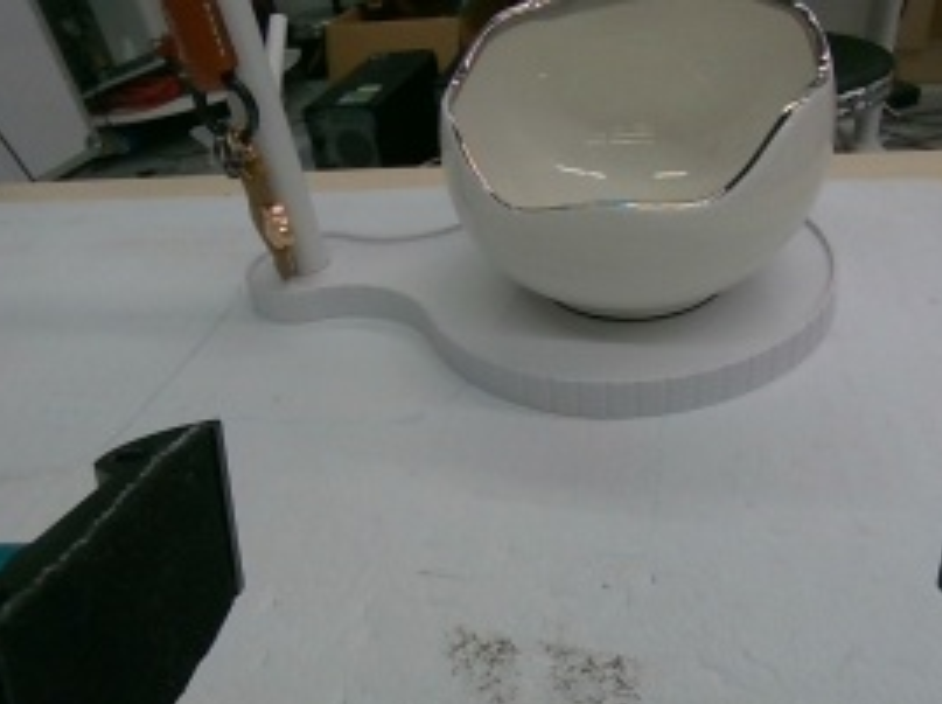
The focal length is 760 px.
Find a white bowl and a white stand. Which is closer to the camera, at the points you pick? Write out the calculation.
White bowl: at (639, 110), depth ≈ 31.1 cm
White stand: at (565, 362), depth ≈ 26.9 cm
Comparison: 26.9 < 31.1
Answer: white stand
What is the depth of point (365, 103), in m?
1.551
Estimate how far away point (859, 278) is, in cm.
30.9
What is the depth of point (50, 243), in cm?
44.4
